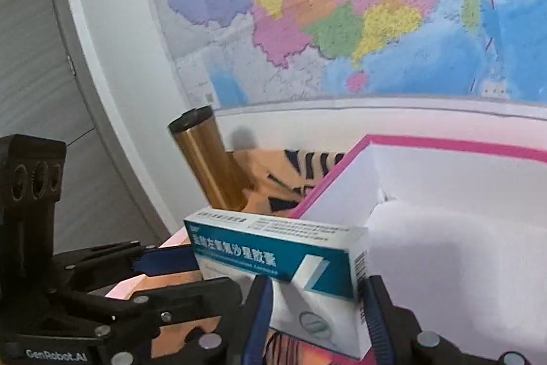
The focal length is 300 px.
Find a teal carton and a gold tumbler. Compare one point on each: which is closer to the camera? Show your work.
Teal carton: pixel (315, 262), depth ≈ 12.1 cm
Gold tumbler: pixel (194, 131), depth ≈ 43.2 cm
Depths: 12.1 < 43.2
Answer: teal carton
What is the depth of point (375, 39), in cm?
32.3
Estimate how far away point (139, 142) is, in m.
1.122
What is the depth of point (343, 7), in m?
0.317
